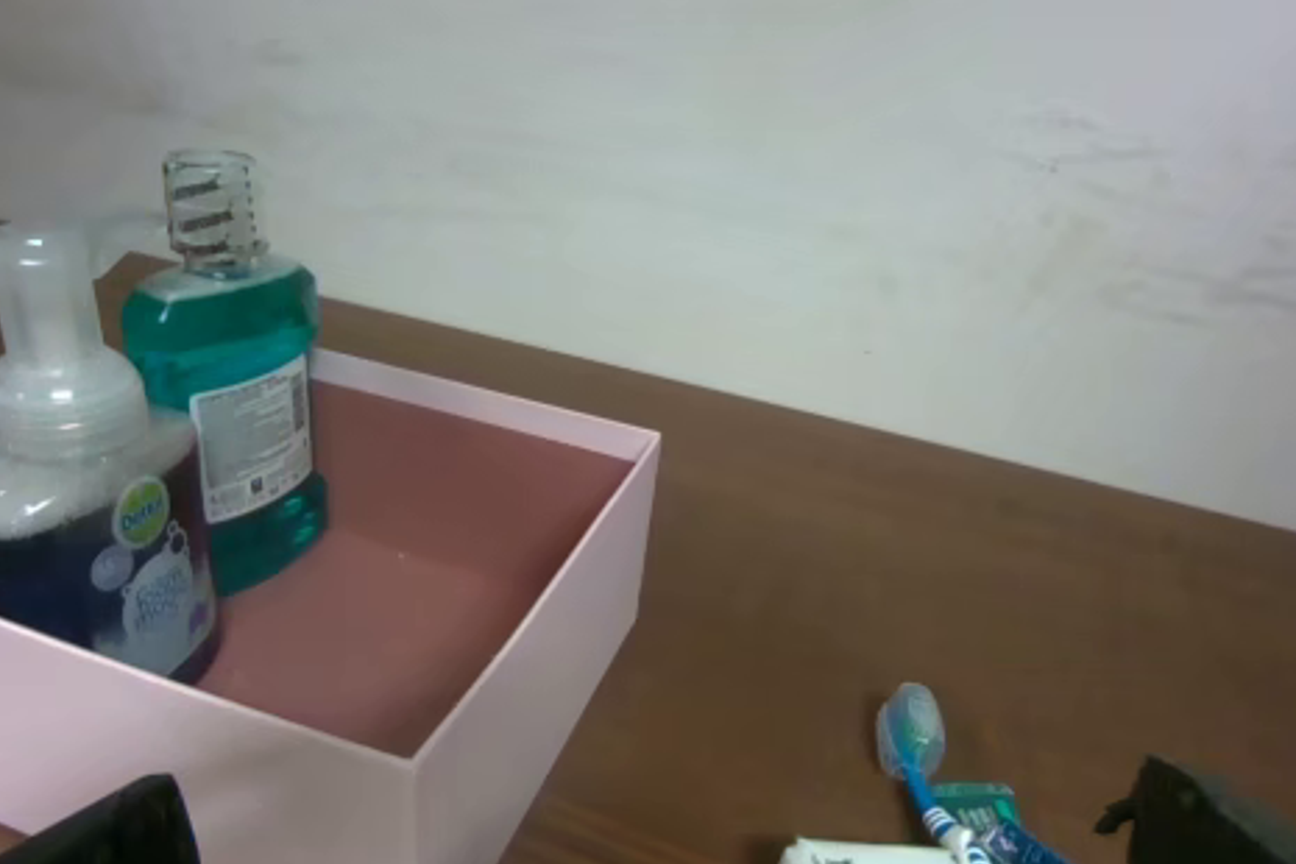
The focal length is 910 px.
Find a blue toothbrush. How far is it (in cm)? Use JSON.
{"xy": [909, 728], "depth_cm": 32.9}
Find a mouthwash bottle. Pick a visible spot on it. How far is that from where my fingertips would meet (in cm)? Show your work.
Where the fingertips would meet: at (625, 825), depth: about 9.5 cm
Mouthwash bottle: at (224, 313), depth: about 32.5 cm
Ahead = object depth - fingertip depth = 32.5 - 9.5 = 23.0 cm
Right of the fingertips: about -14.5 cm
Down from the fingertips: about -9.9 cm
Distance = sqrt(ahead^2 + right^2 + down^2) = sqrt(23.0^2 + (-14.5)^2 + (-9.9)^2) = 28.9 cm
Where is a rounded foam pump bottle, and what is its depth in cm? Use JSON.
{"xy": [73, 483], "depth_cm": 26.1}
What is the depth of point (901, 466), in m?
0.570
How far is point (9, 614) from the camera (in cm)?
26.8
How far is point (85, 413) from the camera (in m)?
0.265
